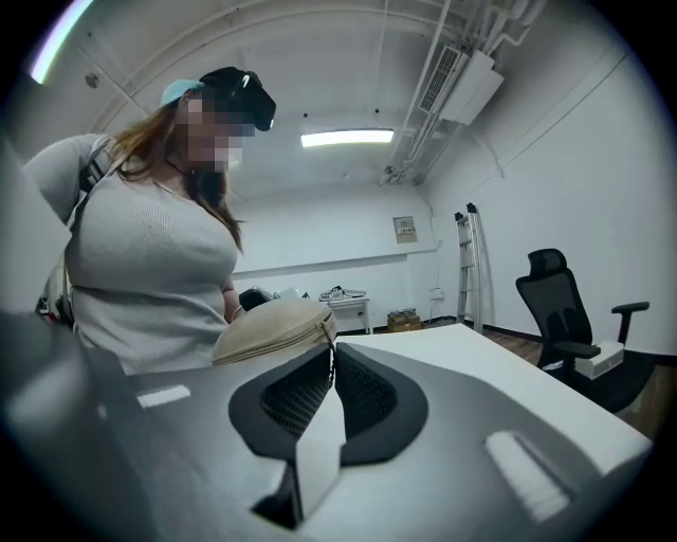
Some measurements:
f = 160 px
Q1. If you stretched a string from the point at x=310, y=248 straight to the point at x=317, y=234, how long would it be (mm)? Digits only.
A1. 296

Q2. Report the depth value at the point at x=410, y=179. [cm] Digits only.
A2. 294.0

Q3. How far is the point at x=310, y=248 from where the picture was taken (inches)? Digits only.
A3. 115.9

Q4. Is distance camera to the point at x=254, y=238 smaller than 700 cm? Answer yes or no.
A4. Yes.

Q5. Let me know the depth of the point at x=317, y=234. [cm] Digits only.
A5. 296.7

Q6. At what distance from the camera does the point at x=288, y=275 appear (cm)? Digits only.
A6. 294.4

